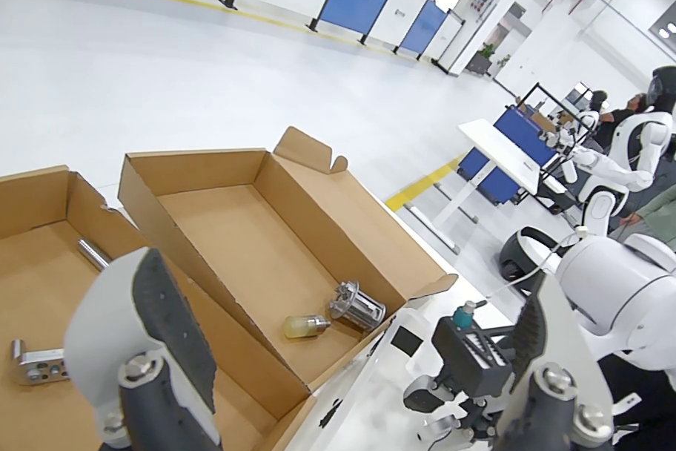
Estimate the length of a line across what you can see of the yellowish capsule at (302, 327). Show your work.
Real span ≈ 5.6 cm
Edges: (282, 328), (329, 326)
Span in the image = √((329 - 282)² + (328 - 326)²) = 47 px
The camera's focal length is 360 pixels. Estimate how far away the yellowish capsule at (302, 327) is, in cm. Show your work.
Distance from the camera = focal length · real span / span in the image = 360 · 5.6 / 47 = 42.9 cm
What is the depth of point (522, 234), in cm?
249.6
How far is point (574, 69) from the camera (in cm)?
630.3
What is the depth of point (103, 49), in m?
1.72
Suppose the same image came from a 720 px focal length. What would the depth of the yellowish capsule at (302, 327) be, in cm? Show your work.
Distance from the camera = focal length · real span / span in the image = 720 · 5.6 / 47 = 85.8 cm
